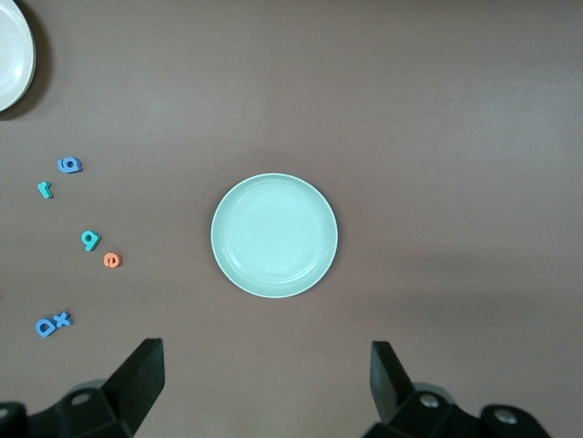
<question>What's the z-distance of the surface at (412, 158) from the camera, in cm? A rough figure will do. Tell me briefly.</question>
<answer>The camera is 55 cm from the surface at (412, 158).</answer>
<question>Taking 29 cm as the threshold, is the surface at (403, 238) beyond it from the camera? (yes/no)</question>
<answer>Yes</answer>
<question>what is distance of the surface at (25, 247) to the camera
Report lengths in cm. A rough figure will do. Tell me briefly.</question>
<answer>60 cm.</answer>
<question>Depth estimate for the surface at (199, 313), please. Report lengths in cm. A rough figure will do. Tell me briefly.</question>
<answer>Depth: 60 cm.</answer>
